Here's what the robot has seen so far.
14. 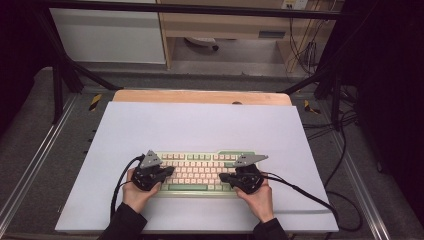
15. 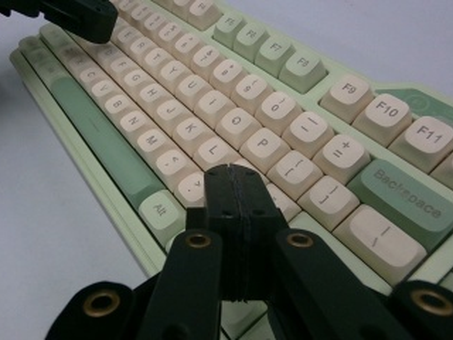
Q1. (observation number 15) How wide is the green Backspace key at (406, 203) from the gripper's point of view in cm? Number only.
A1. 1.8

